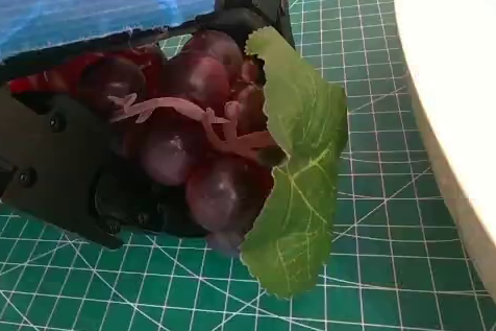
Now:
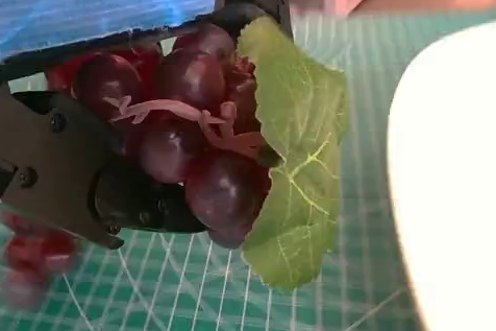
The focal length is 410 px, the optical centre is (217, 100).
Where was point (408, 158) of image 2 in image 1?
[421, 2]
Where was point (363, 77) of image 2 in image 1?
out of view
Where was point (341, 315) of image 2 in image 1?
[350, 207]
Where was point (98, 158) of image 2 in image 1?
on the gripper
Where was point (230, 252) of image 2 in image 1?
hidden
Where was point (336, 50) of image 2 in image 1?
out of view
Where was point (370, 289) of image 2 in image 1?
[384, 178]
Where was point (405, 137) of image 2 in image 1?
out of view
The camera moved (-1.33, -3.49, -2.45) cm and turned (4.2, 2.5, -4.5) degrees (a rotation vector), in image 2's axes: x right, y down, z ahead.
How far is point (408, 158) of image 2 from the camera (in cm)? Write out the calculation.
In image 1: (421, 2)
Lens distortion: small
Without the rotation = (421, 2) rotated by (-4.2, -2.5, 4.5) degrees = (402, 50)
Disparity in y = 50 − 158 = -108 px
Pixels from centre = 50 − 100 = -50 px
Depth = (focal length × move down − pixels from centre × move ahead) / disparity = (410 × (-3.49) − (-50) × (-2.45)) / (-108) = (-1430.9 − 122.5) / (-108) = -1553.4 / (-108) = 14.4 cm
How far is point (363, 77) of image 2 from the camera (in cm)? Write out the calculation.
In image 1: out of view, so can't triangulate
Depth ≈ 27.5 cm
